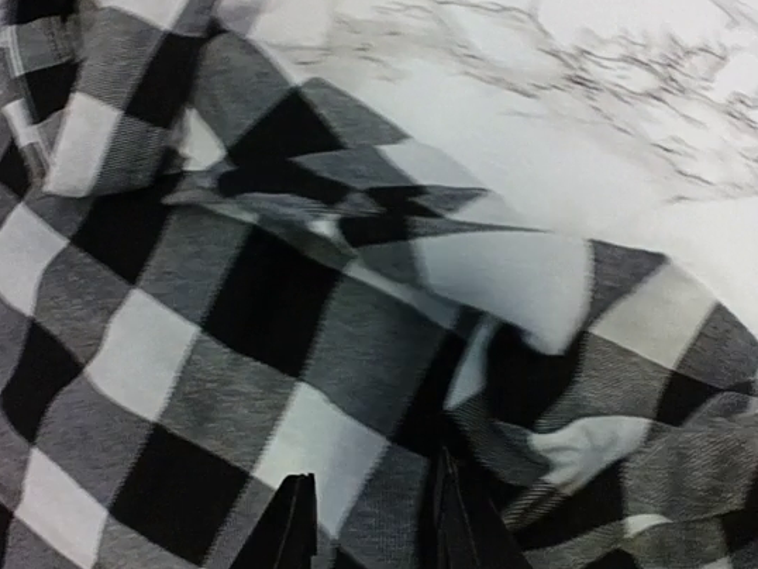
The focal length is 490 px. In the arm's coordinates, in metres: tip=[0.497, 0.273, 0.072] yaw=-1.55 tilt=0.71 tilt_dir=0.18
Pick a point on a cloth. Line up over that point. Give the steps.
Cloth: at (166, 327)
Where the gripper would land: (383, 453)
Error right in the picture ~ -0.076 m
Error up in the picture ~ 0.041 m
Picture right, in the arm's axes = (cos(yaw), sin(yaw)) = (cos(-1.55), sin(-1.55)) = (0.021, -1.000)
Picture up, in the arm's axes = (-sin(yaw), cos(yaw)) = (1.000, 0.021)
Move = error right * picture right + error up * picture up = -0.076 * (0.021, -1.000) + 0.041 * (1.000, 0.021) = (0.039, 0.077) m
Target = tip + move = (0.497, 0.273) + (0.039, 0.077) = (0.536, 0.350) m
Length of the move = sqrt(0.039**2 + 0.077**2) = 0.086 m
Lined up already (within 0.02 m)? 0.086 >= 0.02, so no
